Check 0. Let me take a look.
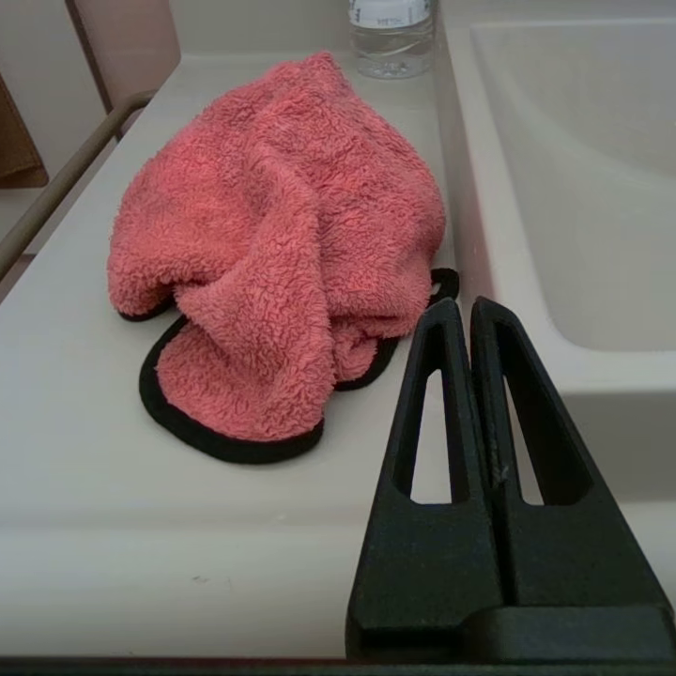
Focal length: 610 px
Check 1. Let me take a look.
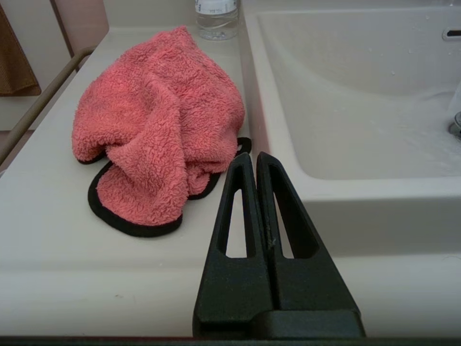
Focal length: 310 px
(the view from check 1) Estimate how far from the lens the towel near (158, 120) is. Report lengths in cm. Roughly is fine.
21
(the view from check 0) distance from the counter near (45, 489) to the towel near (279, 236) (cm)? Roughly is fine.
12
